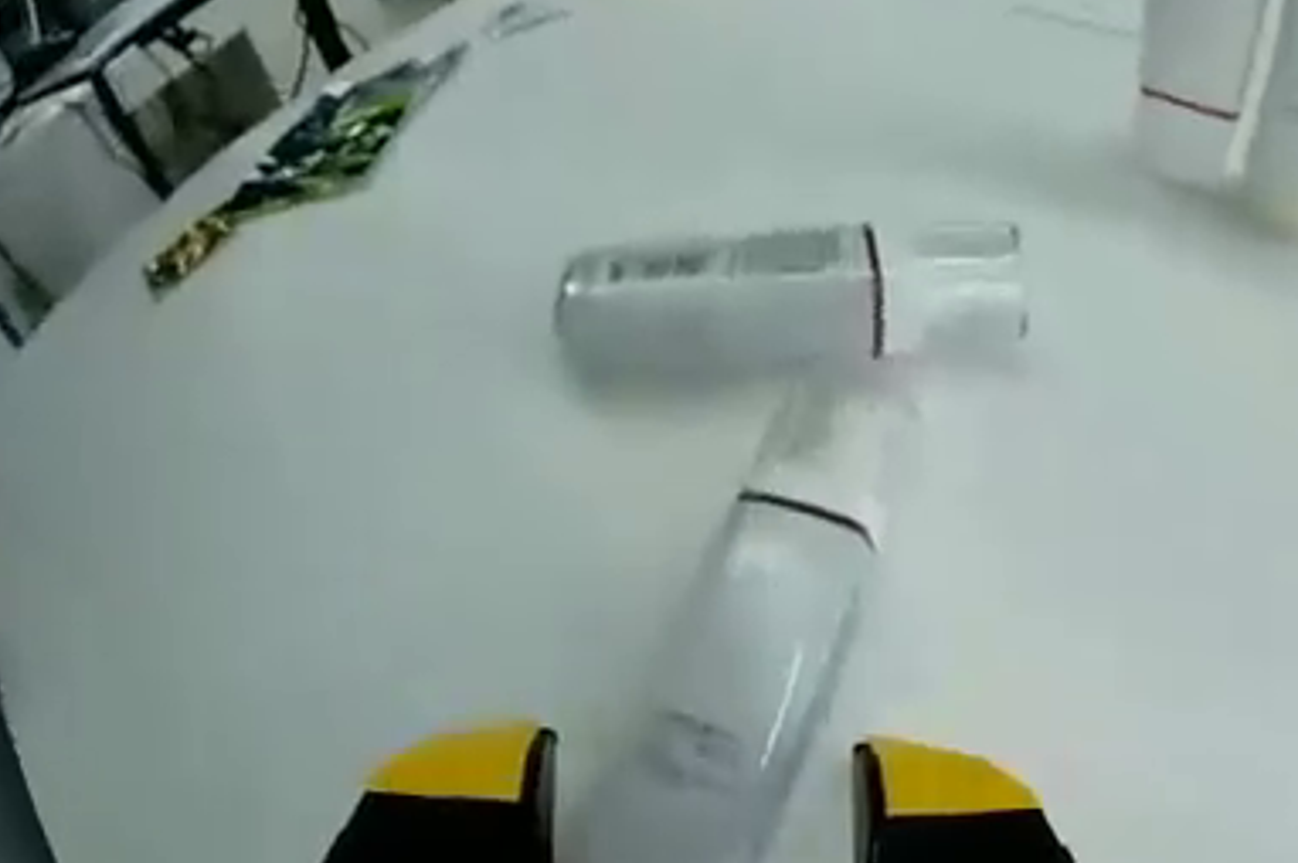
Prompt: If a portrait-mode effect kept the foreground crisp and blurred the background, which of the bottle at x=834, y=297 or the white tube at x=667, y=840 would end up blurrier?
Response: The bottle.

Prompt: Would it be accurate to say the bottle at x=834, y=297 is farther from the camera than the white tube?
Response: Yes.

